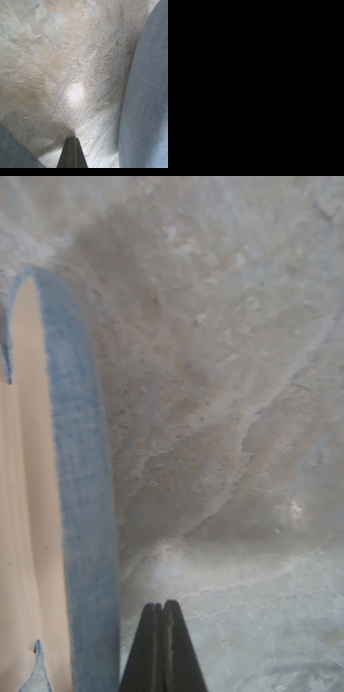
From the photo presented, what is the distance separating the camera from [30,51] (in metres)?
0.06

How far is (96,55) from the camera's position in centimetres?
7.4

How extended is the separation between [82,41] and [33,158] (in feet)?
0.33

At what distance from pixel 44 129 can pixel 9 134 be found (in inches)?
0.97

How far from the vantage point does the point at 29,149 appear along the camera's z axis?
7.4 centimetres

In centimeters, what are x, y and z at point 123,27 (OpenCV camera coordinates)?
(2.9, -3.9, 7.6)

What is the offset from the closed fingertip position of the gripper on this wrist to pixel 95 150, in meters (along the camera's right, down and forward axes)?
(0.024, 0.019, 0.017)

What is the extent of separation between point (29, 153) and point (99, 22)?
111 mm

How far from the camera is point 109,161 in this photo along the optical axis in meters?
0.13

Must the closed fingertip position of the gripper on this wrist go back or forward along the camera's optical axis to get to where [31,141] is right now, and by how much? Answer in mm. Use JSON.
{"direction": "back", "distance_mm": 20}

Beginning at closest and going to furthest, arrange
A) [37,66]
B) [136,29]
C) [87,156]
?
[37,66] → [136,29] → [87,156]

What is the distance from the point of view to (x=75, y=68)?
0.07m

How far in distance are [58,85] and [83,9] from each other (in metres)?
0.05

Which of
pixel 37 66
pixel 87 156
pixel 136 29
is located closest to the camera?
pixel 37 66

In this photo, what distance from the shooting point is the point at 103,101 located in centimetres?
9.0

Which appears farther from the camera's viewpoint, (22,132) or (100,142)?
(100,142)

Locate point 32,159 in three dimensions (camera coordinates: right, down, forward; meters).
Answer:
(-0.046, 0.062, 0.075)

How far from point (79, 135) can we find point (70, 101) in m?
0.04

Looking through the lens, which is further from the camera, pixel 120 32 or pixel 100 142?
pixel 100 142

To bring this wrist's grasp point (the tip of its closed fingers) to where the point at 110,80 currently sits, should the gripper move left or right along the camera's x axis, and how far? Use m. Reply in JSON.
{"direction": "right", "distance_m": 0.034}

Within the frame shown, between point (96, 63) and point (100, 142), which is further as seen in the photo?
point (100, 142)

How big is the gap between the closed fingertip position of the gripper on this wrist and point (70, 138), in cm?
0.7

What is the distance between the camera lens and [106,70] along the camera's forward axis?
0.267 feet

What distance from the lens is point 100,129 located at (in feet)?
0.33

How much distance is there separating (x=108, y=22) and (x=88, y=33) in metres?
0.02

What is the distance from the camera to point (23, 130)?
6.6 cm

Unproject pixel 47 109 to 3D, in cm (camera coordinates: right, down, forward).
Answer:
(-2.9, 1.9, 7.0)
